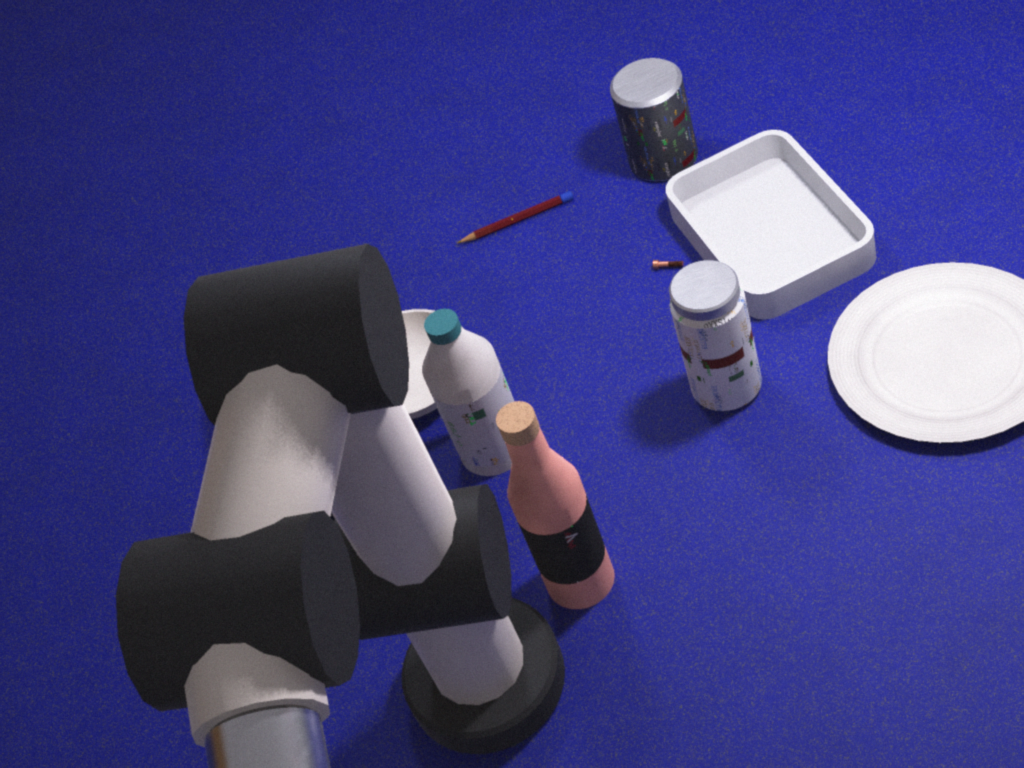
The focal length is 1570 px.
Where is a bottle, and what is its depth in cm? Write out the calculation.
Pixel: (554, 513)
Opposite edges: (516, 517), (584, 491)
Size in pixels = √((584 - 516)² + (517 - 491)²) = 73 px
Physical size ≈ 5.8 cm
Depth = focal length × physical size / size in pixels = 1570 × 5.8 / 73 = 124.7 cm
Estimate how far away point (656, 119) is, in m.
1.577
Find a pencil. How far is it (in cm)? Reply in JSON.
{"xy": [519, 217], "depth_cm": 165.4}
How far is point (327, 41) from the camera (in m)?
1.953
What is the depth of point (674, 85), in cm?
156.9
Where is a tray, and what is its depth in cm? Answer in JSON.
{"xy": [772, 222], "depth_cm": 156.5}
